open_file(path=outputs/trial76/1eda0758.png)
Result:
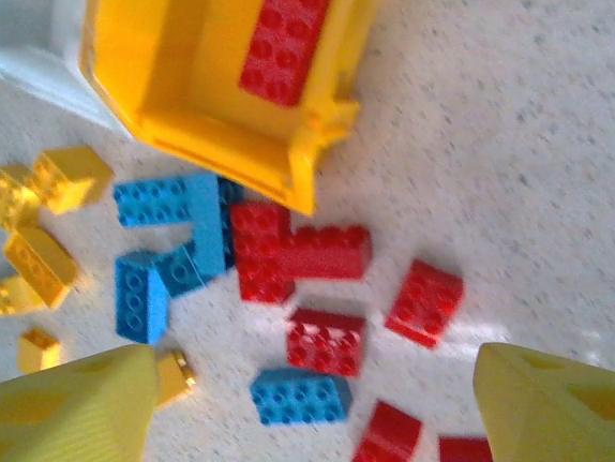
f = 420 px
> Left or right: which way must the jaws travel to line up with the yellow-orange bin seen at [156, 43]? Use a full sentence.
With respect to the fingers, the yellow-orange bin seen at [156, 43] is located on the left.
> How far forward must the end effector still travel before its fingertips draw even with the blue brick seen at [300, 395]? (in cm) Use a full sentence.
Along where the gripper points, the separation between its tips and the blue brick seen at [300, 395] is 12.2 cm.
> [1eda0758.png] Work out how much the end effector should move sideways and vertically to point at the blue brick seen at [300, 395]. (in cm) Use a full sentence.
The horizontal and vertical correction to target the blue brick seen at [300, 395] is 0.8 cm to the left and 15.6 cm down.
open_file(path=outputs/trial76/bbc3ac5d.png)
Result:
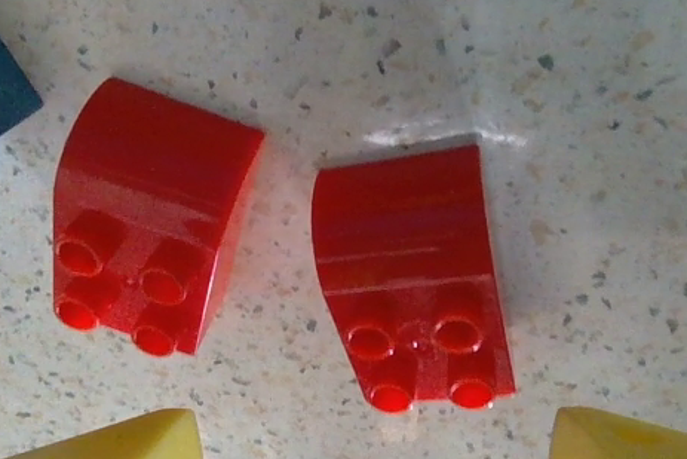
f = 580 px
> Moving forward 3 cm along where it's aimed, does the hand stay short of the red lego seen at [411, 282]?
No.
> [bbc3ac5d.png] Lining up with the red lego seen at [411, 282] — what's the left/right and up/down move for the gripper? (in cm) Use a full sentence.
The gripper is lined up with the red lego seen at [411, 282] once it moves 0.7 cm to the right and 1.7 cm up.
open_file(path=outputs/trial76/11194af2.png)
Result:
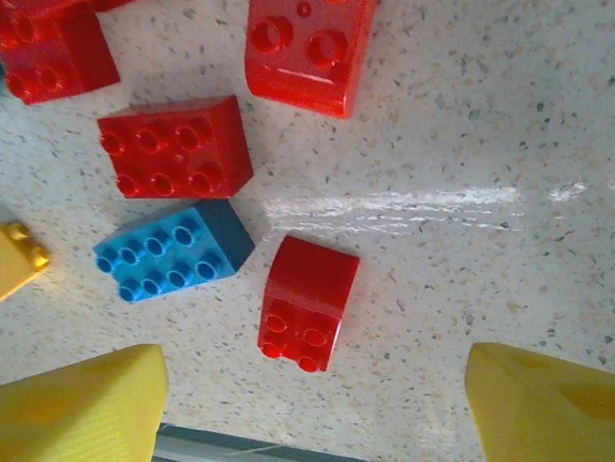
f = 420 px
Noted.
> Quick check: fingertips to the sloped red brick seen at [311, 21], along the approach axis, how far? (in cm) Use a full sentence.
In the pointing direction, the distance still to close between the jaws and the sloped red brick seen at [311, 21] is 5.2 cm.
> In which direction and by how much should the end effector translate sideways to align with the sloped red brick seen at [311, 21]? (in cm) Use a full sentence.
To be in line with the sloped red brick seen at [311, 21], the fingertips should slide 0.1 cm to the left.
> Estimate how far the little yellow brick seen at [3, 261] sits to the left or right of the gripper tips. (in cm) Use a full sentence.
The left/right displacement of the little yellow brick seen at [3, 261] relative to the tool tip is 15.6 cm to the left.
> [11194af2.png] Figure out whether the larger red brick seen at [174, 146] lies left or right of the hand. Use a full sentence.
For alignment with the larger red brick seen at [174, 146], the direction of travel is left.
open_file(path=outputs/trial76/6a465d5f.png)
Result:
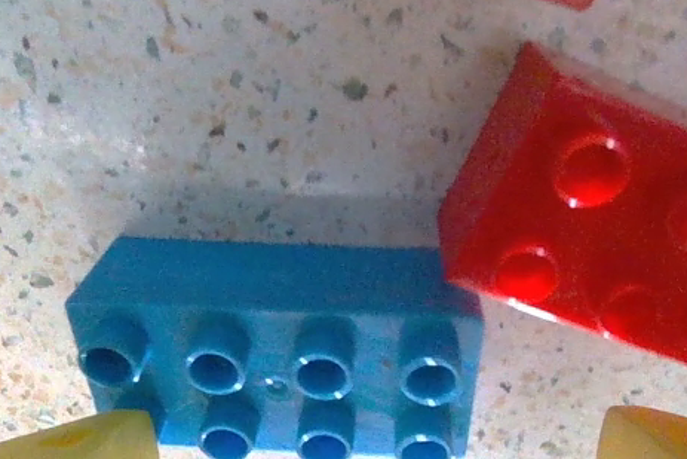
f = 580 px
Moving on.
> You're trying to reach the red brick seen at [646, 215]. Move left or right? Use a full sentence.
To center on the red brick seen at [646, 215], the arm must translate right.
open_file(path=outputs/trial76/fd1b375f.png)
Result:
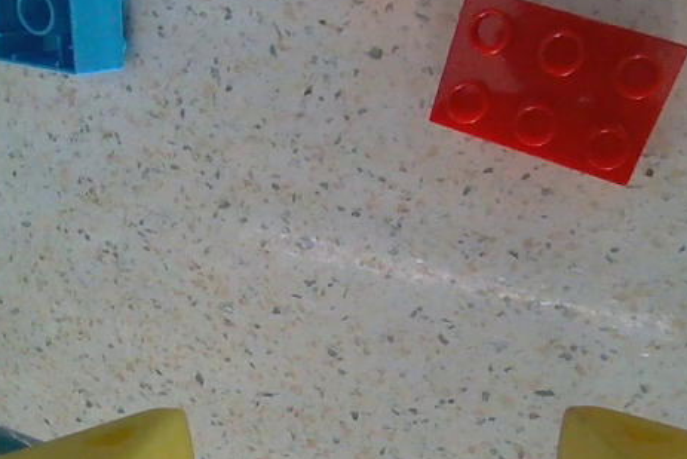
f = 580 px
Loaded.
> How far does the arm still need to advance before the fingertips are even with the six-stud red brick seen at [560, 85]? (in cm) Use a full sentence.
Moving straight along its axis, the tool tip reaches the level of the six-stud red brick seen at [560, 85] after 5.7 cm.
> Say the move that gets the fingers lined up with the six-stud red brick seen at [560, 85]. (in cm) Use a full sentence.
The planar move that aligns the end effector with the six-stud red brick seen at [560, 85] is 4.0 cm to the right and 4.3 cm up.
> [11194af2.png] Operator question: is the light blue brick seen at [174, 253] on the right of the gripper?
No.
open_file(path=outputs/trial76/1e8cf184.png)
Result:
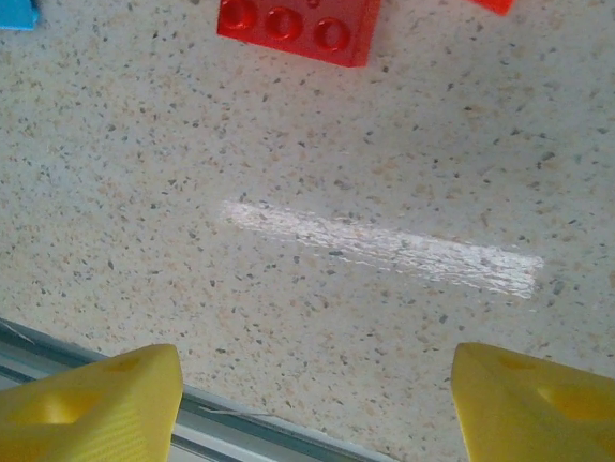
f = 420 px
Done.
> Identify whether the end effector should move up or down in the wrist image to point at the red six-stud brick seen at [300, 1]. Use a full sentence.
Pointing the TCP at the red six-stud brick seen at [300, 1] means moving it in the image up.
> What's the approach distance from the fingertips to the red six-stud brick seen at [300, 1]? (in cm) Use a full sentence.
Moving straight along its axis, the tool tip reaches the level of the red six-stud brick seen at [300, 1] after 7.0 cm.
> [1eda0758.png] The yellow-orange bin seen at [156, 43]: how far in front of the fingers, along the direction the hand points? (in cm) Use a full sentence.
The along-axis distance from the fingertips to the yellow-orange bin seen at [156, 43] works out to 17.1 cm.
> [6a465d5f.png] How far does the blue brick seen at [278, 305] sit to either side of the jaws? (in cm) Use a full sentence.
With respect to the gripper tips, the lateral displacement of the blue brick seen at [278, 305] is 1.5 cm to the left.
